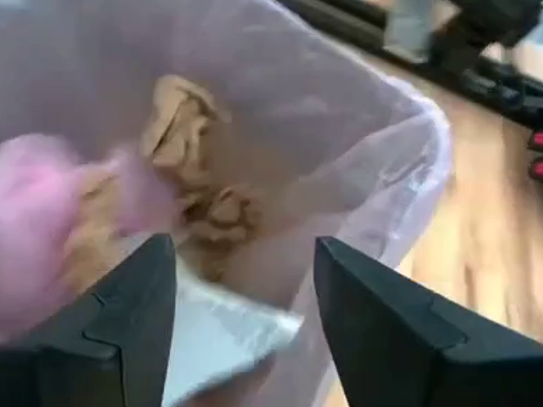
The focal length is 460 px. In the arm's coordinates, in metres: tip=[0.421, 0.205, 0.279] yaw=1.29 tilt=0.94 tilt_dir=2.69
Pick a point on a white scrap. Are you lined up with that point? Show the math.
White scrap: pixel (223, 334)
Spot straight below the gripper: (202, 327)
Offset right in the image ≈ 0.008 m
Offset up in the image ≈ -0.002 m
Image right, in the arm's axes = (cos(yaw), sin(yaw)) = (cos(1.29), sin(1.29)) = (0.277, 0.961)
Image up, in the arm's axes = (-sin(yaw), cos(yaw)) = (-0.961, 0.277)
Move = offset right × image right + offset up × image up = 0.008 × (0.277, 0.961) + (-0.002) × (-0.961, 0.277) = (0.004, 0.007) m
New position = tip + move = (0.421, 0.205) + (0.004, 0.007) = (0.425, 0.212) m
Distance to move = √(0.004² + 0.007²) = 0.008 m
Lined up (within 0.02 m)? 0.008 < 0.02, so yes
